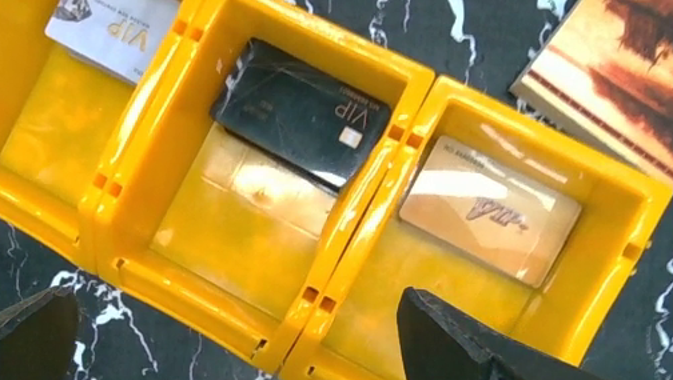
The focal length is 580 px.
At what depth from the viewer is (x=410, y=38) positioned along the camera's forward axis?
370 millimetres

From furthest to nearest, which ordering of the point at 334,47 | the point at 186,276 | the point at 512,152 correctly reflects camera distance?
1. the point at 186,276
2. the point at 512,152
3. the point at 334,47

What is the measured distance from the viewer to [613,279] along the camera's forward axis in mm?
279

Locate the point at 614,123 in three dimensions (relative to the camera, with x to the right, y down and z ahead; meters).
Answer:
(0.152, -0.036, 0.344)

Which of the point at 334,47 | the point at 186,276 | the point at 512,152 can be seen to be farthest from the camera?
the point at 186,276

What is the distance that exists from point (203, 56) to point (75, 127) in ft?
0.405

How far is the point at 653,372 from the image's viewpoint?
351mm

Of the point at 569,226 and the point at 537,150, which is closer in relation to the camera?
the point at 537,150

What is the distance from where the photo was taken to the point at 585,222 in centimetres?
33.5

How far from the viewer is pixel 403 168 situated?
11.17 inches

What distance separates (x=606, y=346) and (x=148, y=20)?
0.330 m

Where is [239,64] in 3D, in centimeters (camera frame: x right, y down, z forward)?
(-5.8, -7.3, 34.0)

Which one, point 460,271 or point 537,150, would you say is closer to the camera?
point 537,150

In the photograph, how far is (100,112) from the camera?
0.363 m

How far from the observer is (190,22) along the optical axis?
0.291 metres

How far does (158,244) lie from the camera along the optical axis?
0.355 meters

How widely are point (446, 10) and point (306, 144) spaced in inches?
4.87

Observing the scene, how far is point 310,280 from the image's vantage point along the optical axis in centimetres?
28.0

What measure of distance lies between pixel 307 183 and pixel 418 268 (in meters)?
0.085

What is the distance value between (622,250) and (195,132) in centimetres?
23.1

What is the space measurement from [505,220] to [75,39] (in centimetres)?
27.3

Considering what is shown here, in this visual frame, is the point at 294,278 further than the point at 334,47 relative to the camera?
Yes

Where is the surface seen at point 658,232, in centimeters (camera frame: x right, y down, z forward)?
(18.5, 2.6, 35.8)
